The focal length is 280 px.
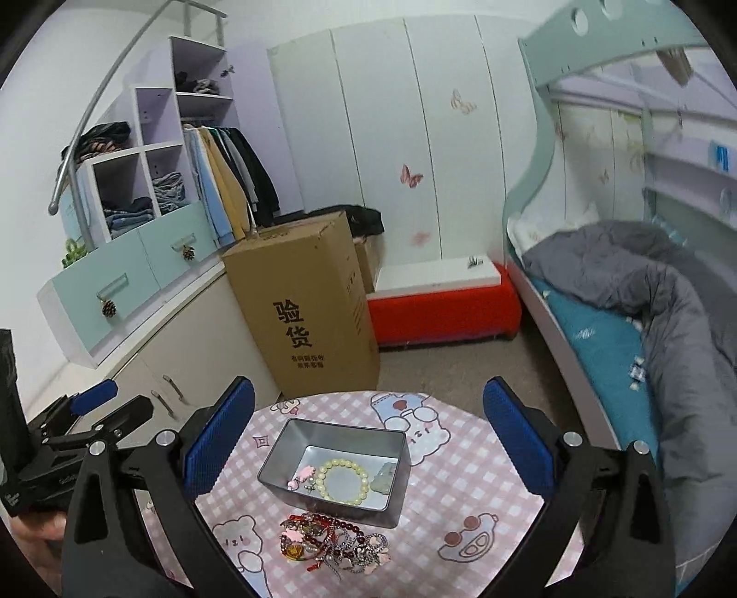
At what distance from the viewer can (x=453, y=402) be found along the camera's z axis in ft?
3.807

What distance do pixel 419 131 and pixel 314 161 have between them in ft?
1.900

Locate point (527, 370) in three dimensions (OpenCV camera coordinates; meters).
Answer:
(0.769, 0.340, 1.190)

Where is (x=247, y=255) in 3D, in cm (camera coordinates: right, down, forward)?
(-42.3, -15.9, 93.5)

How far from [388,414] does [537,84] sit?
1609mm

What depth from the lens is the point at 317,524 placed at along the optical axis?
239mm

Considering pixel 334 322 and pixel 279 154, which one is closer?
pixel 334 322

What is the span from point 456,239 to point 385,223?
406 millimetres

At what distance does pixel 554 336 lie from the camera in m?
0.887

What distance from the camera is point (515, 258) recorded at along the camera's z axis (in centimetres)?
131.5

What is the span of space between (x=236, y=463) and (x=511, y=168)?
5.332 ft

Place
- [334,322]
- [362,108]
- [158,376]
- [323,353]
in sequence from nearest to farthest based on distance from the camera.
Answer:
[158,376] < [334,322] < [323,353] < [362,108]

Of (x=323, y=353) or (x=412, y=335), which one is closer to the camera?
(x=323, y=353)

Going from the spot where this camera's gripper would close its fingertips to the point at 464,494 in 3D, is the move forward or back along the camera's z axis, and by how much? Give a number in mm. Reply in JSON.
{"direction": "forward", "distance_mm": 113}

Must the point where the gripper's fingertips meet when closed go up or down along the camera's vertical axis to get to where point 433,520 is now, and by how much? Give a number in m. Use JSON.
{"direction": "down", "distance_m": 0.193}

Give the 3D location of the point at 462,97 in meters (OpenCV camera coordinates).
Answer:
(0.481, -1.029, 1.120)

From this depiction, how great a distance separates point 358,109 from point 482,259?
103.8cm

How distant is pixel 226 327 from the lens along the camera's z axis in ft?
3.268

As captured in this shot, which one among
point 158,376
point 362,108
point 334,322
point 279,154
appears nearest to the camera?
point 158,376

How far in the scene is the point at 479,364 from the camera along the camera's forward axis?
1.318 meters

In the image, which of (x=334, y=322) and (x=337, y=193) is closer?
(x=334, y=322)

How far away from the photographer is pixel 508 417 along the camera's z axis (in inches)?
3.41

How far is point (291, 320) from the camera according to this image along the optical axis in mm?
1057

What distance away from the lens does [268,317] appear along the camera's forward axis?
1.067 m

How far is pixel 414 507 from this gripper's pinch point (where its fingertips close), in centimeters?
22.4

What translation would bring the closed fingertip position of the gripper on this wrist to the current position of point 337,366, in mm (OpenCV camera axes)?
(-124, 239, 1022)

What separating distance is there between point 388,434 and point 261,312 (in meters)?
0.900
